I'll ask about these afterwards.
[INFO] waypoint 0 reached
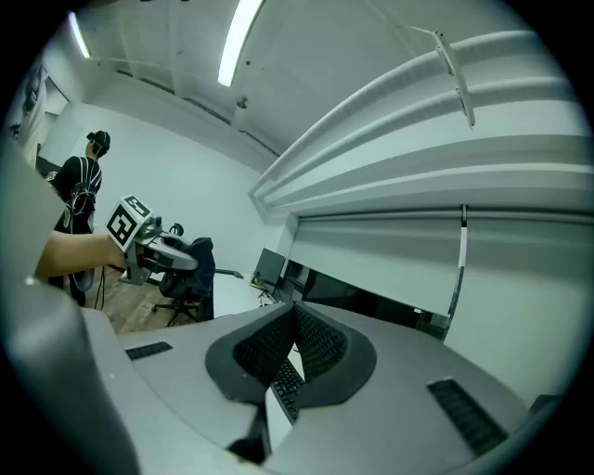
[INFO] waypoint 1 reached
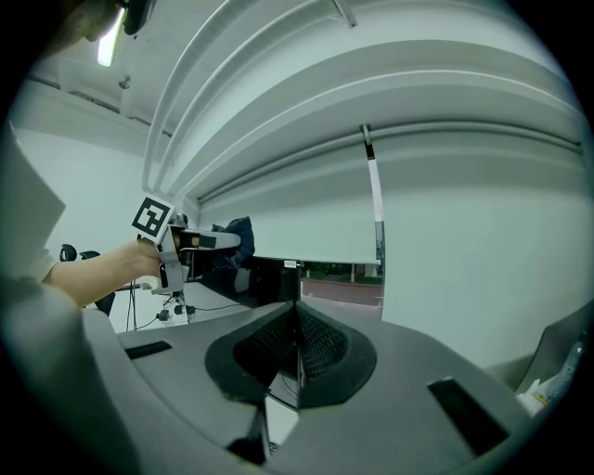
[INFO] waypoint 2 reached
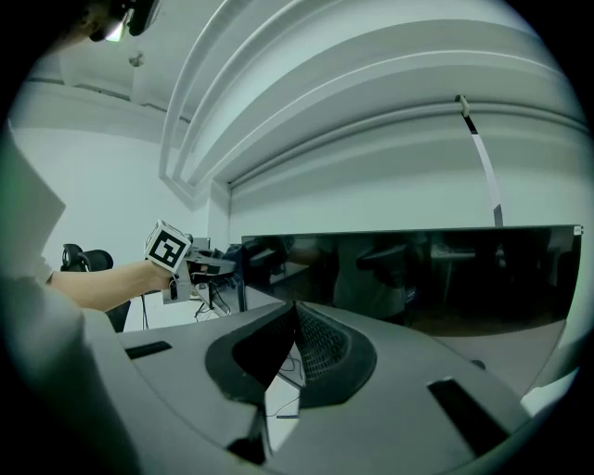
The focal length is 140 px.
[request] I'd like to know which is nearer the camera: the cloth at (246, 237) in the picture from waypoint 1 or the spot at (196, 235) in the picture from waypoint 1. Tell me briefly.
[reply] The spot at (196, 235) in the picture from waypoint 1 is closest.
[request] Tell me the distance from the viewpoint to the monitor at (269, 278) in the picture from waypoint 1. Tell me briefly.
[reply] Maybe 0.22 metres.
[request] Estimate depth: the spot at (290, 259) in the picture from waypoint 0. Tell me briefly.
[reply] It's 1.91 metres away.
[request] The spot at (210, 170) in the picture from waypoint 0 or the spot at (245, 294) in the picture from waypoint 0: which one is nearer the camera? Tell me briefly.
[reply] The closer one is the spot at (245, 294) in the picture from waypoint 0.
